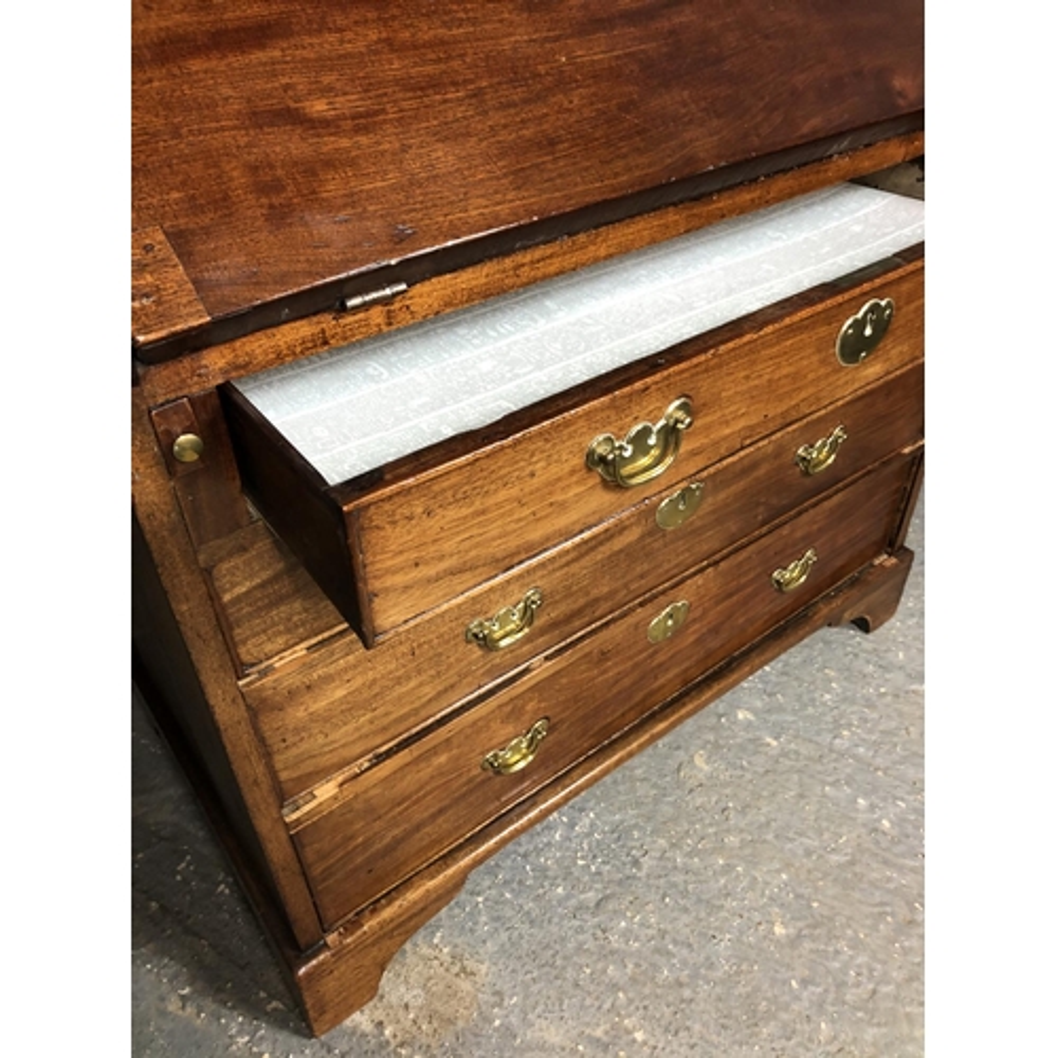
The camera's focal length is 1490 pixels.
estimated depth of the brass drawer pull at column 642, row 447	1.26 meters
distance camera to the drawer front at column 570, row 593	1.47 meters
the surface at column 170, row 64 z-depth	1.19 meters
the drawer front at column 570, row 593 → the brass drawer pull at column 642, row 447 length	0.25 meters
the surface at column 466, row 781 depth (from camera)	1.60 meters
